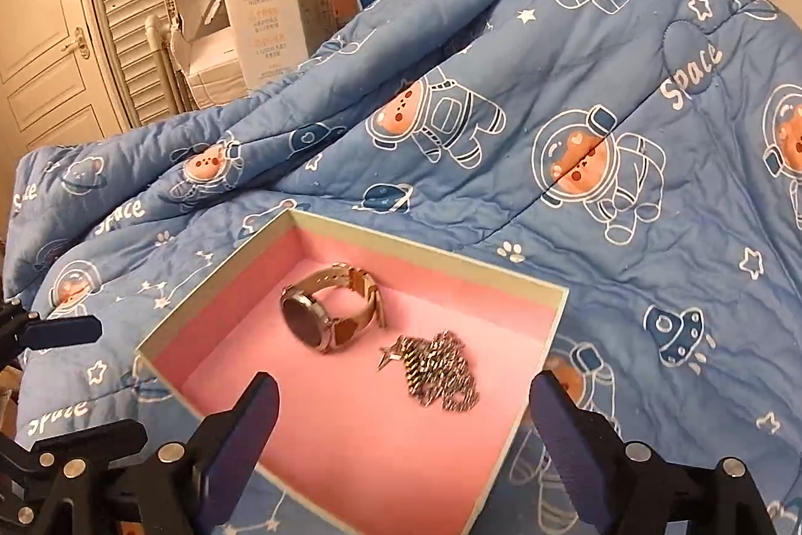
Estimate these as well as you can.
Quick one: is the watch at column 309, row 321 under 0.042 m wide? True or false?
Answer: False
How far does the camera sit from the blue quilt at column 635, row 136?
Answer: 0.213 m
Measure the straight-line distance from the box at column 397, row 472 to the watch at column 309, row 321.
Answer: 0.099 m
